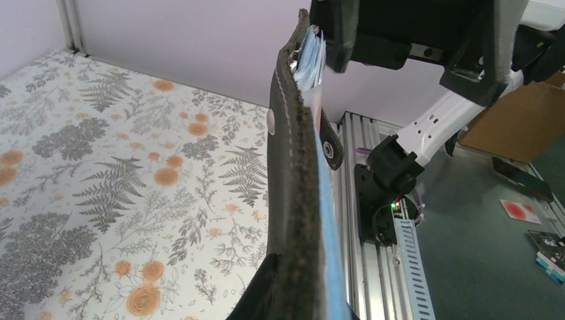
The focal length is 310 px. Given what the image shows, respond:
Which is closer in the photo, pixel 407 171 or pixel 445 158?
pixel 407 171

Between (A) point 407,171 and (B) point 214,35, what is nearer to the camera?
(A) point 407,171

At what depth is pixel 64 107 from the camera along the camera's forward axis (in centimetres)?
60.6

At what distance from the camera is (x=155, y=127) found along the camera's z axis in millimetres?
628

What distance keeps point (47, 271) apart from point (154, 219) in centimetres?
14.4

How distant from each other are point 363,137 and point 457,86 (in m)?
0.62

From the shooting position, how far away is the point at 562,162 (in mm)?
2631

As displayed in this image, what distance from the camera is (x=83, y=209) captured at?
466mm

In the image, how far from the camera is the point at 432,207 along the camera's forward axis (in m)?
0.65

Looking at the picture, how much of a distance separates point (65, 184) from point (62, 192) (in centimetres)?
1.7

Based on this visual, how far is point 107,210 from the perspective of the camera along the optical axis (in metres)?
0.47

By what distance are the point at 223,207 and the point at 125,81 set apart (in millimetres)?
412

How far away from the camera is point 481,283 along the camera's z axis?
0.54 metres

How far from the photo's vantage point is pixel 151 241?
457 millimetres

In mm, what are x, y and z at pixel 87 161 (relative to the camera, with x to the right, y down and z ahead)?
(-335, 3, 528)

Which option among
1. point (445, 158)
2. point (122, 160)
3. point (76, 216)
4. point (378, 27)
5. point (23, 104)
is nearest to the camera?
point (378, 27)

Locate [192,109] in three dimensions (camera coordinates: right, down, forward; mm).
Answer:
(-203, -115, 700)

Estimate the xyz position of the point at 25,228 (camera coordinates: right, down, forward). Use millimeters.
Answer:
(-356, 95, 426)

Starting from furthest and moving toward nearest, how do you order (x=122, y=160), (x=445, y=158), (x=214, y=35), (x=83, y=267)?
1. (x=445, y=158)
2. (x=214, y=35)
3. (x=122, y=160)
4. (x=83, y=267)

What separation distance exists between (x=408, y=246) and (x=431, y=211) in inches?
4.99

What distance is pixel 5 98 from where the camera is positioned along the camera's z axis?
586mm

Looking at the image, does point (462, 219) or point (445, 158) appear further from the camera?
point (445, 158)

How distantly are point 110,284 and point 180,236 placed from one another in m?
0.11
